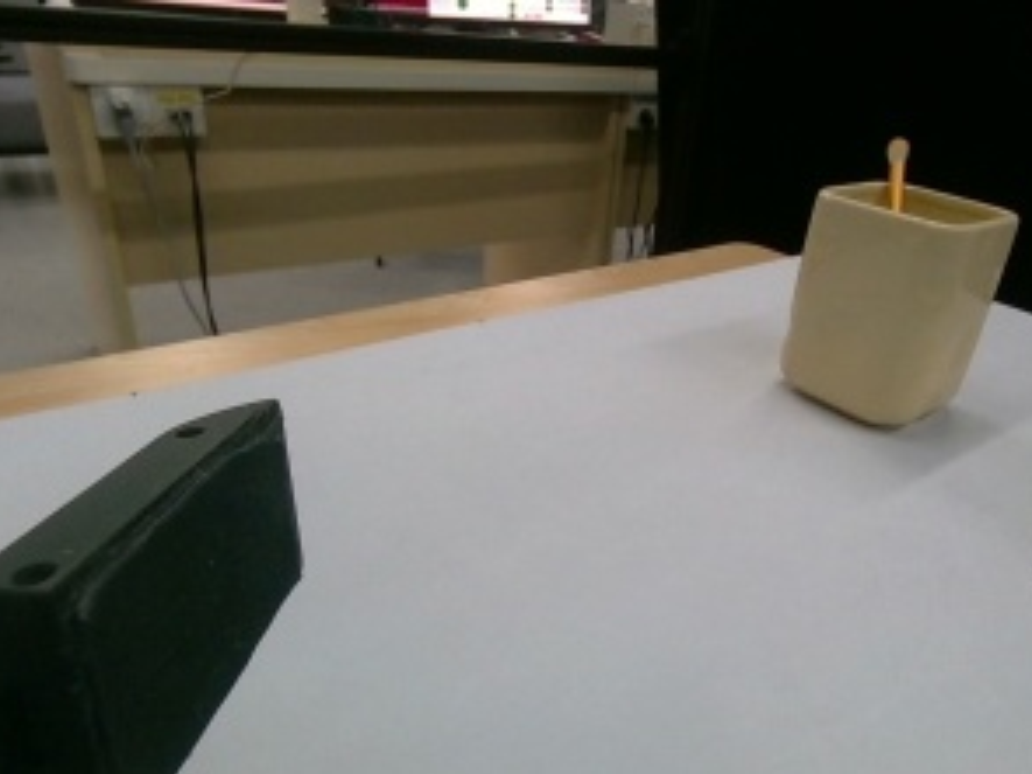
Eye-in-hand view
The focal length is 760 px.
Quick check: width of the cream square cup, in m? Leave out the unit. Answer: 0.096
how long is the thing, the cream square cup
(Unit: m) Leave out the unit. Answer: 0.138
